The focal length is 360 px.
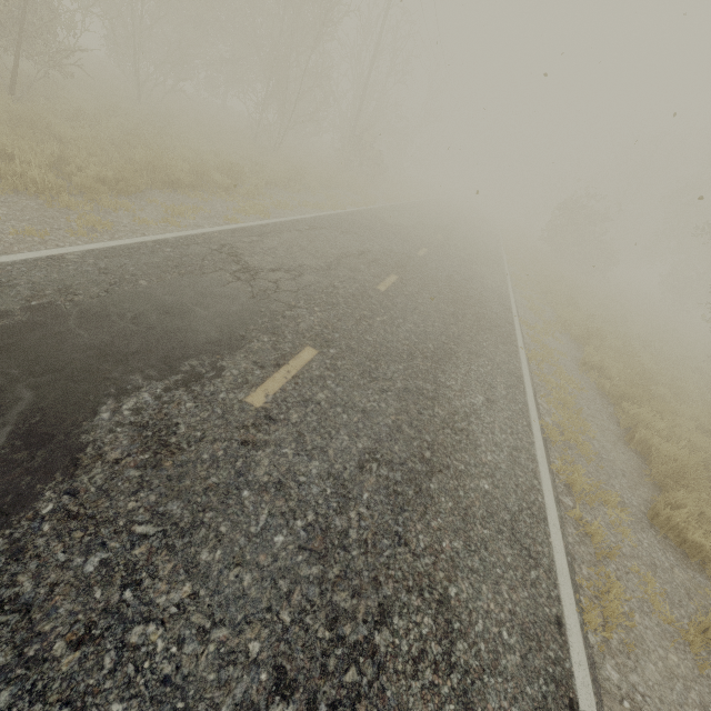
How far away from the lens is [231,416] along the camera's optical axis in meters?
3.49

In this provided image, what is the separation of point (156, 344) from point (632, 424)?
8.96m

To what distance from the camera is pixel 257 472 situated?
122 inches

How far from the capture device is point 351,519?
309cm

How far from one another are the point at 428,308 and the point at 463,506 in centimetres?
523

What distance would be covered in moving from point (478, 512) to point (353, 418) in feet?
5.47

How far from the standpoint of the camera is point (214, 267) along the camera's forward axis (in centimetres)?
601

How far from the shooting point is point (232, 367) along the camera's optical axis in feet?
13.4

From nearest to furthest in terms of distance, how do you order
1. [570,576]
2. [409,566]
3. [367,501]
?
1. [409,566]
2. [367,501]
3. [570,576]

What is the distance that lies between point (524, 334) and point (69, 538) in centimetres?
1052

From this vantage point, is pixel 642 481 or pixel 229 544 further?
pixel 642 481

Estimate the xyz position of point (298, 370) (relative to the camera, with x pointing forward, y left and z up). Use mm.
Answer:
(4477, 720, -189)

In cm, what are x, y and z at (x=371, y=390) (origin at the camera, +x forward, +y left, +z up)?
(475, -22, -47)

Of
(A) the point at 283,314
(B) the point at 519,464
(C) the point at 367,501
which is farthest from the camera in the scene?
(A) the point at 283,314

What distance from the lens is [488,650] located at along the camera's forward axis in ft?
8.85

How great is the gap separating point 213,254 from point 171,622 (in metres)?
5.68

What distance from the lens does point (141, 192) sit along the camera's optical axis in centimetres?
813

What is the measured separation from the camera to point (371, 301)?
722 cm

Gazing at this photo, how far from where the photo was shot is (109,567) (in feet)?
7.17

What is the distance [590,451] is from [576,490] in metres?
1.64

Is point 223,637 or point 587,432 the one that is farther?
point 587,432

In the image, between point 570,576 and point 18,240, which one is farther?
point 18,240

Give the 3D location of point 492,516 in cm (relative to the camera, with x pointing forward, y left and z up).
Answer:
(383, -148, -173)
